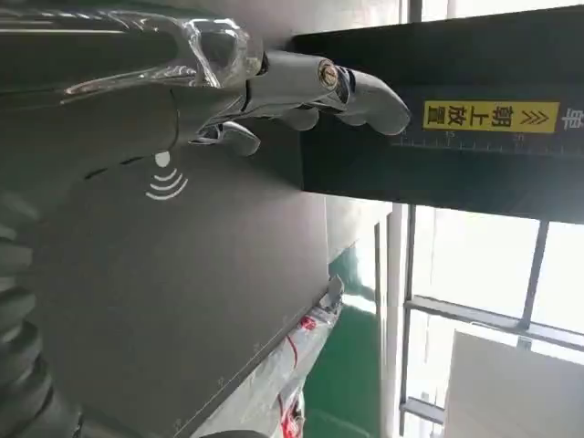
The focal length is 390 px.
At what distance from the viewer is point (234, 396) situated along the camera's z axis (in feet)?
1.166

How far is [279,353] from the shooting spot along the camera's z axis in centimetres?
42.2

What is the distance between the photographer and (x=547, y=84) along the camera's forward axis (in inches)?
10.34

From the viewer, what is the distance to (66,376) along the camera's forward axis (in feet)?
0.682

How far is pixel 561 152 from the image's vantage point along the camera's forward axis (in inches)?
10.61

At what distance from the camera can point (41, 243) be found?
0.191 metres
